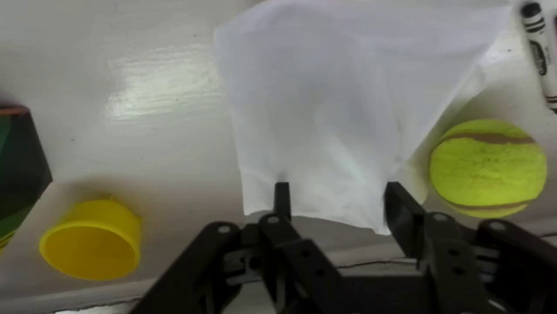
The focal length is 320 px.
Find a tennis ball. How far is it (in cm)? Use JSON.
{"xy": [487, 167], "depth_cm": 18.1}
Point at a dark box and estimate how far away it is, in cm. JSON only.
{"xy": [21, 162], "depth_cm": 18.4}
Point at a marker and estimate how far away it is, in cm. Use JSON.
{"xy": [539, 57], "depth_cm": 19.3}
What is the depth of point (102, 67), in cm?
17.6
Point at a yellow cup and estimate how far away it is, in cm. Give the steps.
Position in the image: (92, 240)
Endpoints: (90, 199), (90, 280)
Size in pixels = 280 - 199 = 81 px
Physical size: about 6.2 cm
Depth = focal length * physical size / size in pixels = 320 * 6.2 / 81 = 24.5 cm
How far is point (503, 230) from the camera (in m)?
0.114
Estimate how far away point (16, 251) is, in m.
0.262
